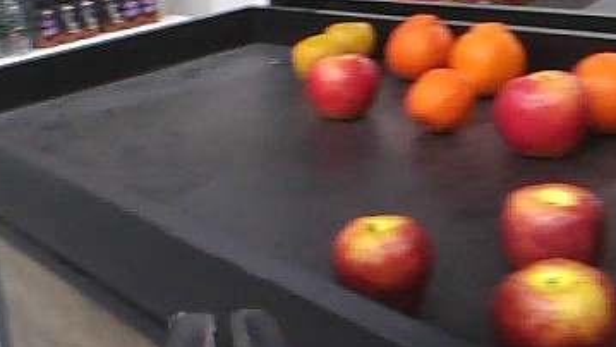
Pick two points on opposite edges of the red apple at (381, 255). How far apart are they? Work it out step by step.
Actual size ≈ 7.3 cm
Endpoints: (334, 240), (430, 272)
Apparent size = √((430 - 334)² + (272 - 240)²) = 101 px
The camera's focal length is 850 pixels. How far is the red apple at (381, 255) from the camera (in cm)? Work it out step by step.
Distance from the camera = focal length × actual size / apparent size = 850 × 7.3 / 101 = 61.4 cm
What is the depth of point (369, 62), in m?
1.134
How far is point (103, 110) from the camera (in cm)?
132.1
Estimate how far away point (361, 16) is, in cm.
144.7
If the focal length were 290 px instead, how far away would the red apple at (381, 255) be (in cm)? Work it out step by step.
Distance from the camera = focal length × actual size / apparent size = 290 × 7.3 / 101 = 21.0 cm
